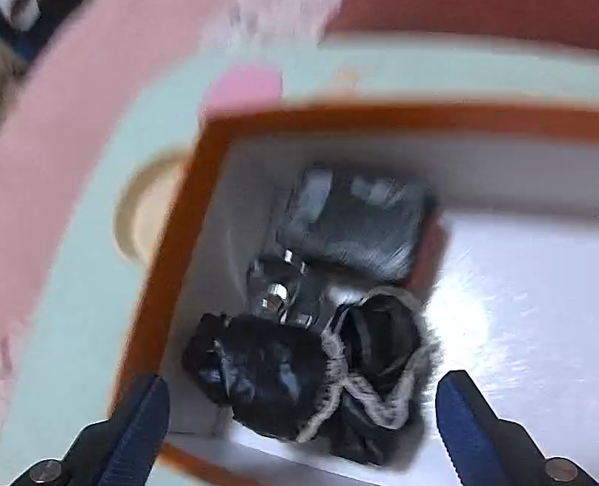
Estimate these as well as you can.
Depth-wise, of the surface at x=558, y=113 and the surface at x=207, y=4, the nearer is the surface at x=558, y=113.
The range from the camera to the surface at x=138, y=44 is sixty-five centimetres.
As far as I can tell, the surface at x=176, y=47 is sixty centimetres from the camera.
The camera sees the surface at x=482, y=438 at a depth of eight centimetres.
In camera coordinates, the surface at x=472, y=139 has a depth of sixteen centimetres.
The distance separating the surface at x=472, y=139 and the surface at x=21, y=251 is roughly sixty centimetres.
From the viewpoint of this photo, the surface at x=21, y=251 is fifty-five centimetres away.
